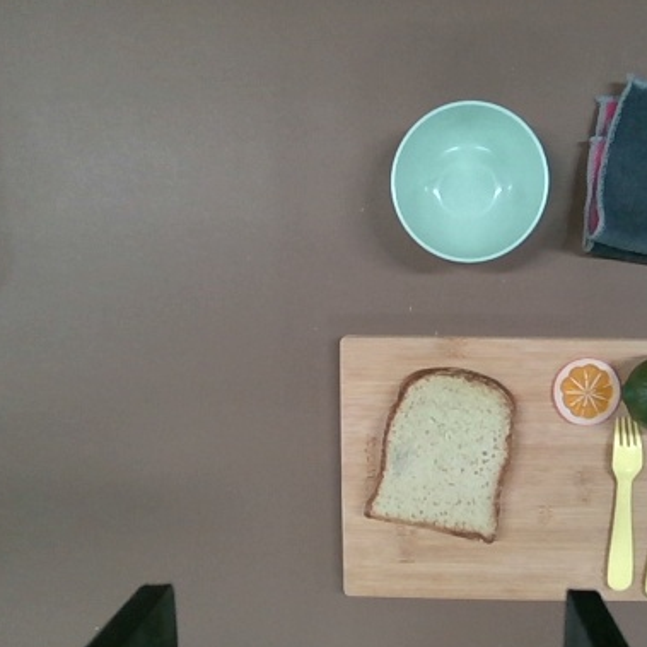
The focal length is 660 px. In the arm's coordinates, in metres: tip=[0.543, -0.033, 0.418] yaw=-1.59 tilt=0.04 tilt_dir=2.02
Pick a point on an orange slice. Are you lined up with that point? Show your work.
Orange slice: at (584, 386)
Going straight down, the gripper lands at: (421, 369)
Error right in the picture ≈ 0.139 m
Error up in the picture ≈ -0.016 m
Picture right, in the arm's axes = (cos(yaw), sin(yaw)) = (cos(-1.59), sin(-1.59)) = (-0.019, -1.000)
Picture up, in the arm's axes = (-sin(yaw), cos(yaw)) = (1.000, -0.019)
Move = error right × picture right + error up × picture up = 0.139 × (-0.019, -1.000) + (-0.016) × (1.000, -0.019) = (-0.019, -0.139) m
New position = tip + move = (0.543, -0.033) + (-0.019, -0.139) = (0.524, -0.172) m
Distance to move = √((-0.019)² + (-0.139)²) = 0.140 m
Lined up (within 0.02 m)? 0.140 ≥ 0.02, so no
